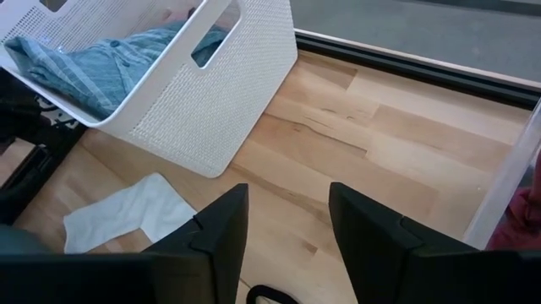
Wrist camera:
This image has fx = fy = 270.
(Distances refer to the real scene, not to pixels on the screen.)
Input: Please compute the straight-line distance between the point at (388, 203) and the point at (437, 235). Roughly is fine.
Output: 12 inches
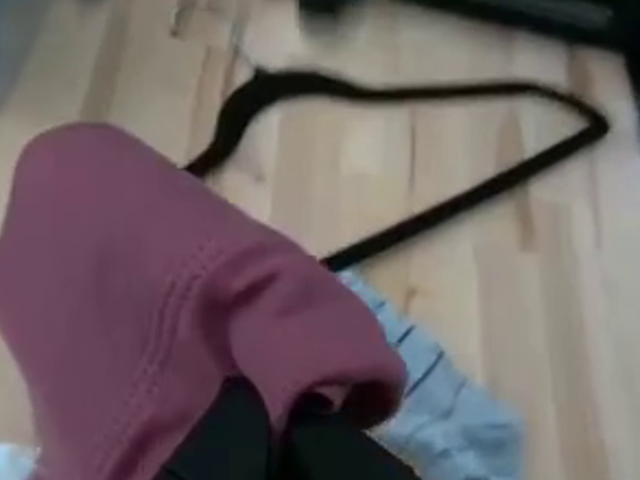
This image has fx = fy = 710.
Input: Please compute the straight-line distance between the point at (287, 387) and the point at (542, 99). Roughly is fine.
Output: 21 inches
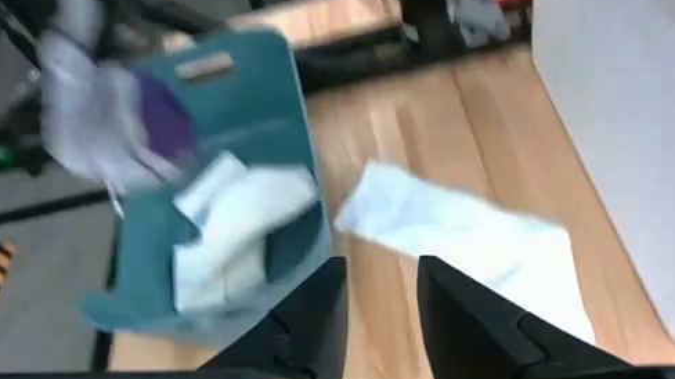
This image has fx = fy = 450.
Input: Please compute the straight-line distance between the point at (642, 339) and the point at (140, 303). Roughly is fine.
Output: 15 inches
